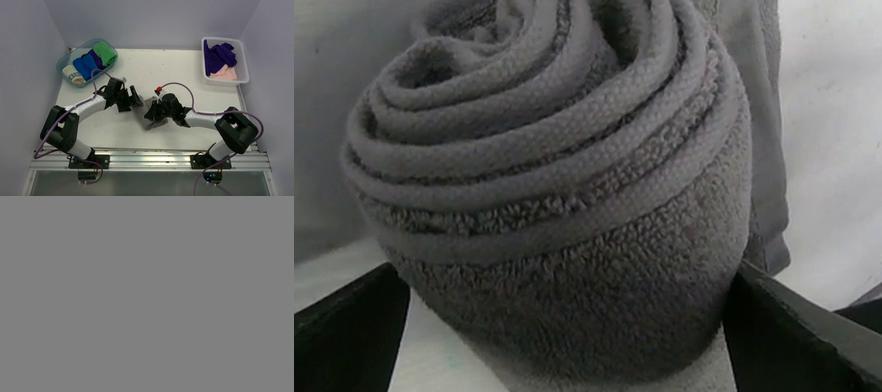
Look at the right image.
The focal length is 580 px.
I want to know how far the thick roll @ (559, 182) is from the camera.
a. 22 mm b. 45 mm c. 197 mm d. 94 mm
d
